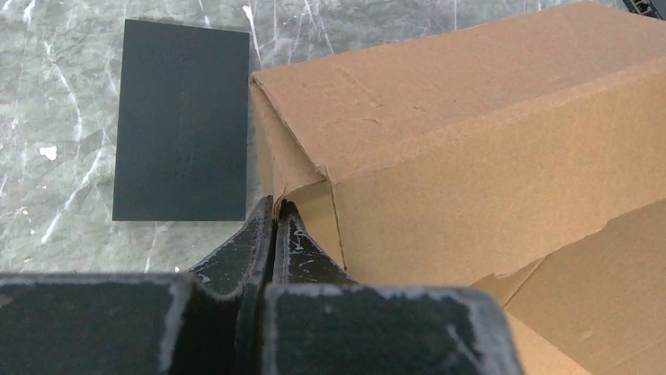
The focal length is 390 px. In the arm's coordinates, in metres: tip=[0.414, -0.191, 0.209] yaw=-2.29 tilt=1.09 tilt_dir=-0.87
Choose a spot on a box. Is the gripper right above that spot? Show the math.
Box: at (467, 149)
Where the gripper would land: (280, 207)
Error right in the image ≈ 0.041 m
Error up in the image ≈ 0.014 m
Image right, in the arm's axes = (cos(yaw), sin(yaw)) = (cos(-2.29), sin(-2.29)) = (-0.659, -0.752)
Image up, in the arm's axes = (-sin(yaw), cos(yaw)) = (0.752, -0.659)
Move = error right * image right + error up * image up = 0.041 * (-0.659, -0.752) + 0.014 * (0.752, -0.659) = (-0.016, -0.040) m
New position = tip + move = (0.414, -0.191) + (-0.016, -0.040) = (0.398, -0.231) m
Length of the move = sqrt((-0.016)^2 + (-0.040)^2) = 0.043 m
Lined up (within 0.02 m)? 0.043 >= 0.02, so no
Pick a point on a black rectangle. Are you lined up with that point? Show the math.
Black rectangle: at (182, 113)
Where the gripper would land: (280, 207)
Error right in the image ≈ -0.043 m
Error up in the image ≈ 0.082 m
Image right, in the arm's axes = (cos(yaw), sin(yaw)) = (cos(-2.29), sin(-2.29)) = (-0.659, -0.752)
Image up, in the arm's axes = (-sin(yaw), cos(yaw)) = (0.752, -0.659)
Move = error right * image right + error up * image up = -0.043 * (-0.659, -0.752) + 0.082 * (0.752, -0.659) = (0.090, -0.022) m
New position = tip + move = (0.414, -0.191) + (0.090, -0.022) = (0.504, -0.213) m
Length of the move = sqrt(0.090^2 + (-0.022)^2) = 0.093 m
Lined up (within 0.02 m)? 0.093 >= 0.02, so no
